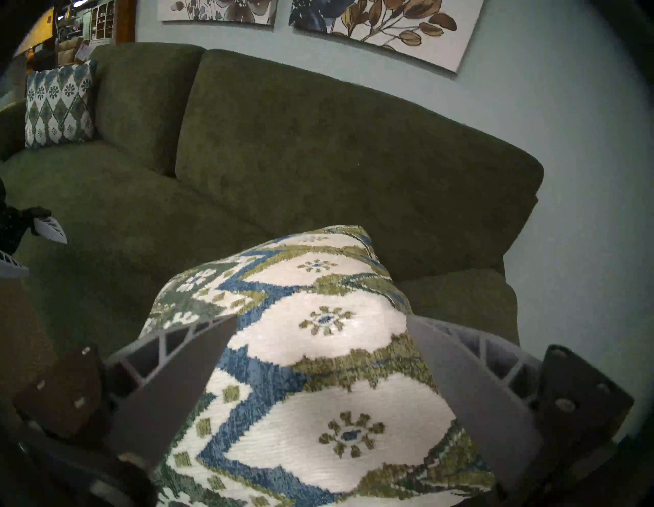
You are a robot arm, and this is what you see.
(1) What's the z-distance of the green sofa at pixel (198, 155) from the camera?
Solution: In camera coordinates, the green sofa at pixel (198, 155) has a depth of 73.6cm.
